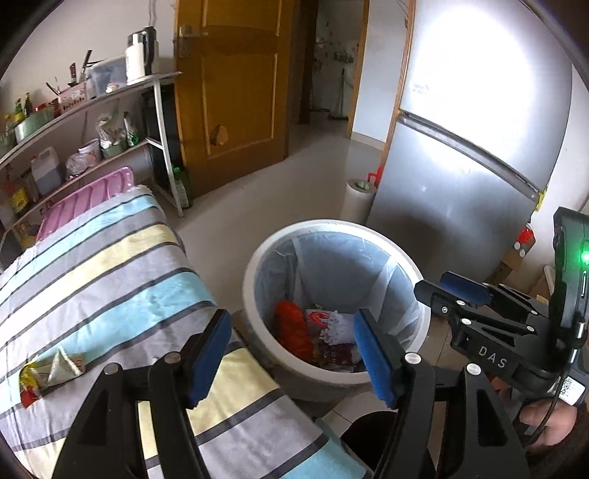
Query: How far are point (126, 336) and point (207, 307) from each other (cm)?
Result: Taking depth into account, point (126, 336) and point (207, 307) are 8.7cm apart.
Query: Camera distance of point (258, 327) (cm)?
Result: The z-distance from the camera to point (258, 327) is 22.1cm.
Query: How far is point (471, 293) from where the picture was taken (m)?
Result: Point (471, 293) is at a depth of 0.153m.
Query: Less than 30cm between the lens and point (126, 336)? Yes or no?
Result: Yes
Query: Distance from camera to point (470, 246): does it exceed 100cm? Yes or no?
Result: No
